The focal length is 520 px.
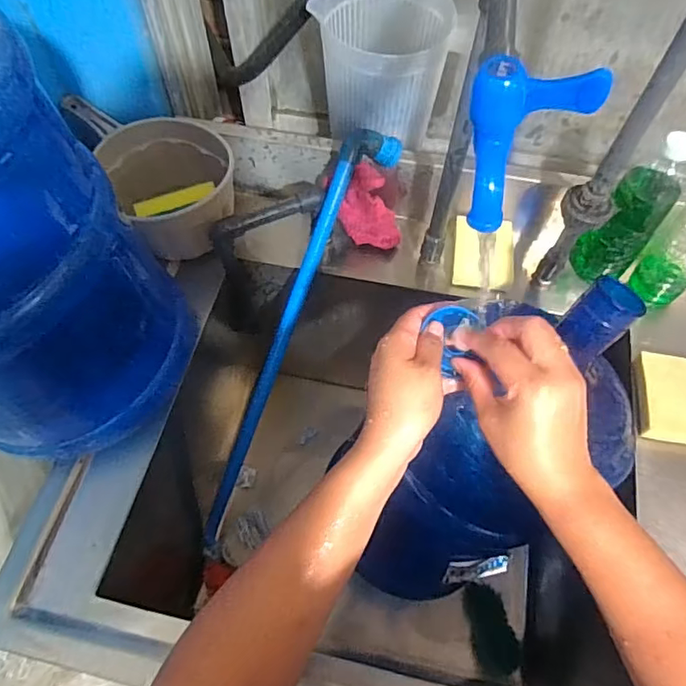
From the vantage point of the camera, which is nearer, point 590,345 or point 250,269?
point 590,345

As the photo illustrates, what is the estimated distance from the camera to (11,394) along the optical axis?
1.472ft

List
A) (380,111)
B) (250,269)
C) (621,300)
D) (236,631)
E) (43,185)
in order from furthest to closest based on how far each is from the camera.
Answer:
(250,269) → (380,111) → (621,300) → (43,185) → (236,631)

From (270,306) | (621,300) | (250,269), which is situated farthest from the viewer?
(270,306)

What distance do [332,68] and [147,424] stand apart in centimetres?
44.5

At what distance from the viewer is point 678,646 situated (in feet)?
1.016

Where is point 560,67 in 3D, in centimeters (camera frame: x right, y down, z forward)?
(26.9, -34.1, 64.7)

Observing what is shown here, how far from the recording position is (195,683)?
312 millimetres

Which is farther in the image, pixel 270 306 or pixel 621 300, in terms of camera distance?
pixel 270 306

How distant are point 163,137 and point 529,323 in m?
0.566

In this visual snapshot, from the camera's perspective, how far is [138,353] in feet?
1.678

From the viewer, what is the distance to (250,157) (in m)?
0.701

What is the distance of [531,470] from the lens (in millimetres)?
359

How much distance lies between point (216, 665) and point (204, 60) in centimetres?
74.7

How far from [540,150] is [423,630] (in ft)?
2.471

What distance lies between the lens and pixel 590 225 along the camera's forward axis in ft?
1.832

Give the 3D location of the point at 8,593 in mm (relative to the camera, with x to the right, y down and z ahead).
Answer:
(-325, 244, 511)

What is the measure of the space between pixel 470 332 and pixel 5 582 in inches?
19.88

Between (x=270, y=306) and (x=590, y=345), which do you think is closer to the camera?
(x=590, y=345)

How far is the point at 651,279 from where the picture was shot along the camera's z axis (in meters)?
0.640

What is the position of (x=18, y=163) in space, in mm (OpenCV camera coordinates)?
(-211, -116, 342)

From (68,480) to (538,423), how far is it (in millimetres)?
484

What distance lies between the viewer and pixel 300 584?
34.0cm
